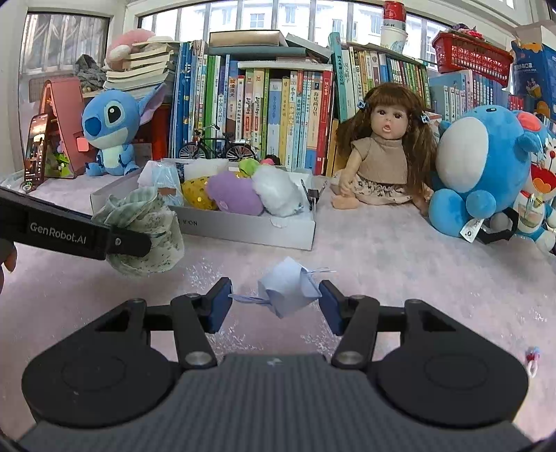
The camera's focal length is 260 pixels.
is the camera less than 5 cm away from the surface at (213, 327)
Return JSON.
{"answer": false}

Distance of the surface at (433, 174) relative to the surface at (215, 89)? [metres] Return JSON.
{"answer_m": 0.484}

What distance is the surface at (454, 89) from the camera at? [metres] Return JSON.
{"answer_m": 0.403}

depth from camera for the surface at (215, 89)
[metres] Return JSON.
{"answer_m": 0.517}

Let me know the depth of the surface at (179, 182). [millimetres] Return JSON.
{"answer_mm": 371}

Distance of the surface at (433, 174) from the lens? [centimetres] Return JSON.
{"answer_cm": 39.4}

